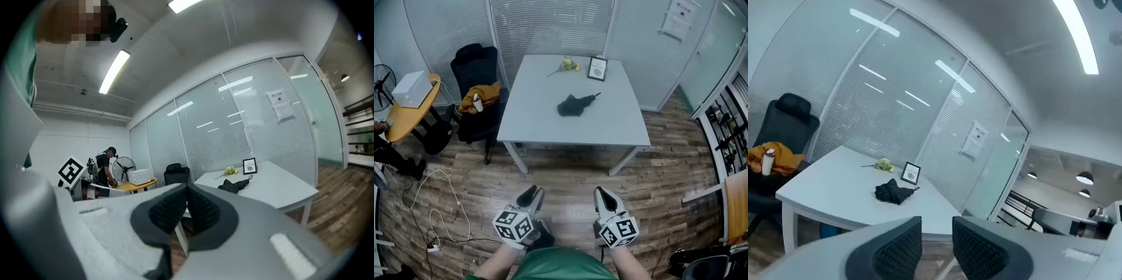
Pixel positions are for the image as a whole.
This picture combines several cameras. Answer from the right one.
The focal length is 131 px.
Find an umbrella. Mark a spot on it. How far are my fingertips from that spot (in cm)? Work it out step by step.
Where the fingertips would meet: at (945, 214), depth: about 11.0 cm
Umbrella: at (895, 191), depth: about 67.0 cm
Forward = object depth - fingertip depth = 67.0 - 11.0 = 56.0 cm
Right of the fingertips: about -22.9 cm
Down from the fingertips: about 14.7 cm
Straight-line distance = sqrt(forward^2 + right^2 + down^2) = sqrt(56.0^2 + (-22.9)^2 + 14.7^2) = 62.3 cm
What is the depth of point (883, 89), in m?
1.225
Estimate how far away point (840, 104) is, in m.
1.078
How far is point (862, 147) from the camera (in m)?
1.272
